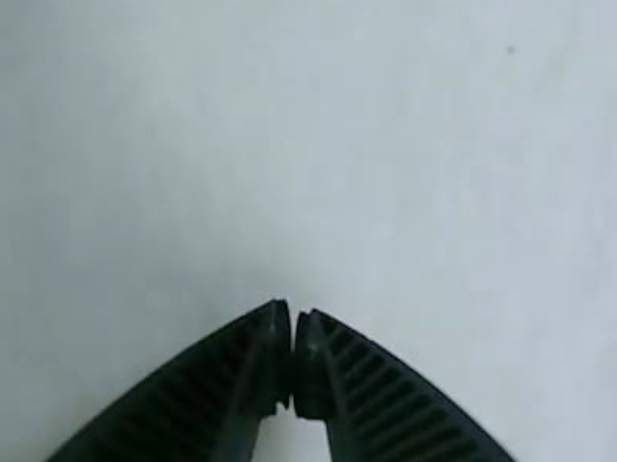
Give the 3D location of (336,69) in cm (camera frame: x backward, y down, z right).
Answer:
(-15.0, -3.4, 0.6)

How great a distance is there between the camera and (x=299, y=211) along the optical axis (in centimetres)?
14.6

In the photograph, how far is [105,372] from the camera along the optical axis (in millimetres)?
143

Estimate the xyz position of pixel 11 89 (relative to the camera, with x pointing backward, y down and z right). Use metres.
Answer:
(-0.150, -0.029, -0.062)

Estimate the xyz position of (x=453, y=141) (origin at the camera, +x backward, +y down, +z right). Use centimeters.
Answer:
(-14.7, -1.9, 3.1)

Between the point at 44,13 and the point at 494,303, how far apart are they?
0.367 ft

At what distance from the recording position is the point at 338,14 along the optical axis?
0.496 feet

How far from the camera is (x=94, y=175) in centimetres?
14.8

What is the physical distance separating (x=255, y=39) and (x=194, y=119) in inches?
0.85

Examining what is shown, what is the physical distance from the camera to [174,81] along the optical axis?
5.91 inches

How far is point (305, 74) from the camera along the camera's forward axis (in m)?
0.150

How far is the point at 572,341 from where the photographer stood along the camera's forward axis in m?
0.141

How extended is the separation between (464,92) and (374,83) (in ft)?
0.063

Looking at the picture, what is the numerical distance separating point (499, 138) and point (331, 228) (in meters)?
0.039

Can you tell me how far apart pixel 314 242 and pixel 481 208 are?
0.116 ft

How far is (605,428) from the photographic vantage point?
139mm

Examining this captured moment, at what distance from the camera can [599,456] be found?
0.447 ft
